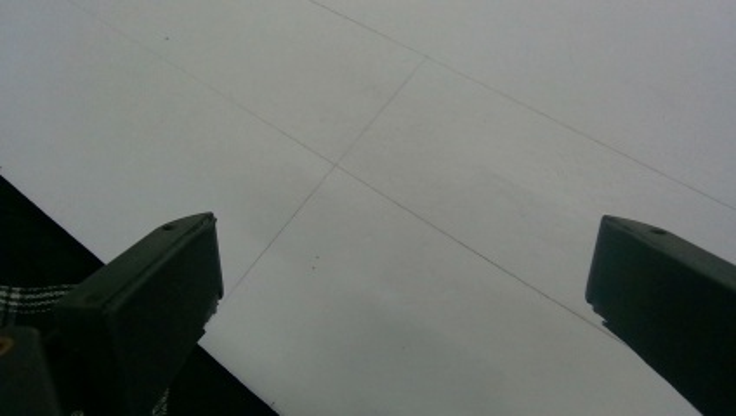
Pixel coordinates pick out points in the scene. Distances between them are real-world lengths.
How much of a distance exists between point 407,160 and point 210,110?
0.120m

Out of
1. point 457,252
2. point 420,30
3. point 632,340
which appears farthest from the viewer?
point 420,30

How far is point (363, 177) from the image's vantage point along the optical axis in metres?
0.203

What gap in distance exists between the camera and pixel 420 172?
20.3 centimetres

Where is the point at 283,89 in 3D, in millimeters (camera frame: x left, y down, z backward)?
(50, -71, -227)

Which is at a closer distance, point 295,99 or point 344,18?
point 295,99

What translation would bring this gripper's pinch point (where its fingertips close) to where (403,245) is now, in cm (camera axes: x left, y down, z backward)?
(-0.9, 1.2, -7.6)

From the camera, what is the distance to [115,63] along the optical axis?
0.238m

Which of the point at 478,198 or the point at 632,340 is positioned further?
the point at 478,198

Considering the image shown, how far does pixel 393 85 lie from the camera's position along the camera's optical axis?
226 mm

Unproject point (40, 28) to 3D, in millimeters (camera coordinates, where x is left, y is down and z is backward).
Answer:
(218, -119, -250)

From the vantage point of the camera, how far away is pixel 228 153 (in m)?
0.211

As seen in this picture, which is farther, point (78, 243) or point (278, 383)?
point (78, 243)

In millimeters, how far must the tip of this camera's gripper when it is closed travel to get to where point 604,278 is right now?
54

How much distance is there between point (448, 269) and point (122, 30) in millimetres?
259

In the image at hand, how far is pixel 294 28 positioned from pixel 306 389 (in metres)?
0.214

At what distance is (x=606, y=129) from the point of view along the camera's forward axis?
211 mm

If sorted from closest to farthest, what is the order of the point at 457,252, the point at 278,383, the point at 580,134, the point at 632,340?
the point at 632,340 < the point at 278,383 < the point at 457,252 < the point at 580,134

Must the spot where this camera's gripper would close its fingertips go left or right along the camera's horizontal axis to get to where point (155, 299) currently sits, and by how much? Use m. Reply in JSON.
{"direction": "left", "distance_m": 0.046}

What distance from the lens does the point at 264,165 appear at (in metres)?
0.207

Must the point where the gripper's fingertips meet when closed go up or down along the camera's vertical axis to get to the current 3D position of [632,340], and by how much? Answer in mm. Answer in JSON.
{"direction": "down", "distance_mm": 21}

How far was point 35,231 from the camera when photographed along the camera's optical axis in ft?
0.651

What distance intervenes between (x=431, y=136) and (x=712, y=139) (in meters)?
0.154

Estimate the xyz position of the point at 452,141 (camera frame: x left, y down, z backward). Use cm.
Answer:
(-4.7, -3.7, -21.0)

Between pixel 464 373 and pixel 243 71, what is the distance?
208mm

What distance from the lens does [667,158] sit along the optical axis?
7.98 inches

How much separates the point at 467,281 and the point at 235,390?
0.383ft
